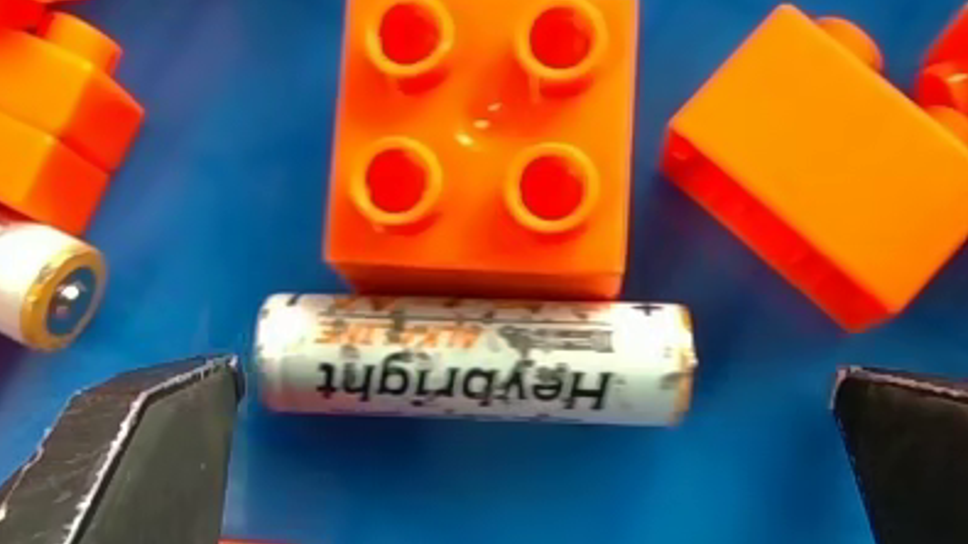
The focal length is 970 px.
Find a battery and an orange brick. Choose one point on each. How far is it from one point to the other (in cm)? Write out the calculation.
Battery: pixel (332, 354), depth: about 10.2 cm
Orange brick: pixel (486, 113), depth: about 9.5 cm
Offset across the image: about 2.9 cm
Depth offset = 10.2 - 9.5 = 0.7 cm
Total distance = sqrt(offset across the image^2 + depth offset^2) = sqrt(2.9^2 + 0.7^2) = 3.0 cm
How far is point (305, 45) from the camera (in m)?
0.12
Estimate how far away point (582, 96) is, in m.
0.09
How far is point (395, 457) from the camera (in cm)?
11.5
